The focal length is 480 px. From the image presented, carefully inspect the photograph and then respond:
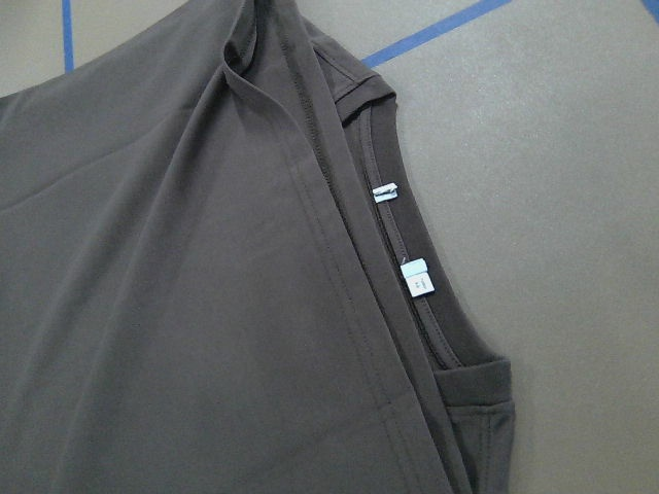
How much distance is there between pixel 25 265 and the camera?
0.362 m

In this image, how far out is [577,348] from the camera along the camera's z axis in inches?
8.66

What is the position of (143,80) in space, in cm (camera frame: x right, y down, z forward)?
(-15.0, -13.2, 38.2)

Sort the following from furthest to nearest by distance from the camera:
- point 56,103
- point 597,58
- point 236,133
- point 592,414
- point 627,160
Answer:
point 56,103 → point 236,133 → point 597,58 → point 627,160 → point 592,414

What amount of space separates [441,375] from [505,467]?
0.048m

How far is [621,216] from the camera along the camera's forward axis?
231mm

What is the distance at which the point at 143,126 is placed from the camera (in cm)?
36.6

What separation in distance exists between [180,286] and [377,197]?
139 millimetres

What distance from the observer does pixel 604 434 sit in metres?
0.206

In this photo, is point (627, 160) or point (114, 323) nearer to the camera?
point (627, 160)

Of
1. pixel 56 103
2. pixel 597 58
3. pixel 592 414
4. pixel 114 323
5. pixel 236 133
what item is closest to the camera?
pixel 592 414

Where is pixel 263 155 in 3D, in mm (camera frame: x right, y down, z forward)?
(-45, -59, 316)

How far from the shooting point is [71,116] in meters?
0.398

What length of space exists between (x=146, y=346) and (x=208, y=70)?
0.675ft

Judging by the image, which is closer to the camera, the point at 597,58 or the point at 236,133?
the point at 597,58

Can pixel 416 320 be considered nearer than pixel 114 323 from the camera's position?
Yes

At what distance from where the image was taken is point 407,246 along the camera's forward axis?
0.261 meters

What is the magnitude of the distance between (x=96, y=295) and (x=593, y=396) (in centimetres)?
30.3

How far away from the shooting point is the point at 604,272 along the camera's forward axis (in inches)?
8.90

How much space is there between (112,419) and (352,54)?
279 mm

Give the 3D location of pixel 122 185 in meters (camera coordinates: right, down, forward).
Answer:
(-0.153, -0.044, 0.349)

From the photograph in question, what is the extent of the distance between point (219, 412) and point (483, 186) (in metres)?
0.194

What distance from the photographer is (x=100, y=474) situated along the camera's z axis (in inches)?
11.14
